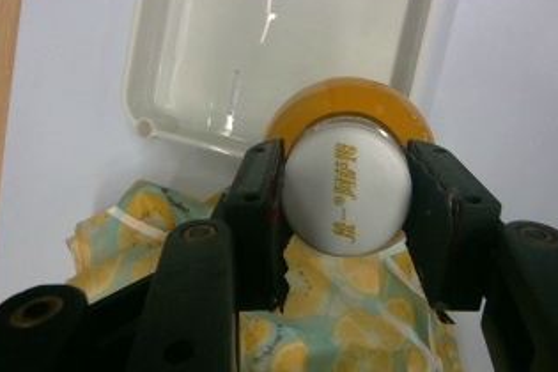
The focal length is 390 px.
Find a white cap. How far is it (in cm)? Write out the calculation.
Location: (348, 181)
Opposite edges: (346, 117), (346, 254)
Size in pixels = 254 - 117 = 137 px
Actual size ≈ 3.3 cm
Depth = focal length × actual size / size in pixels = 390 × 3.3 / 137 = 9.4 cm
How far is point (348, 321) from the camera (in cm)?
24.6
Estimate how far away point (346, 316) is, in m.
0.24
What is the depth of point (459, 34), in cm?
27.8
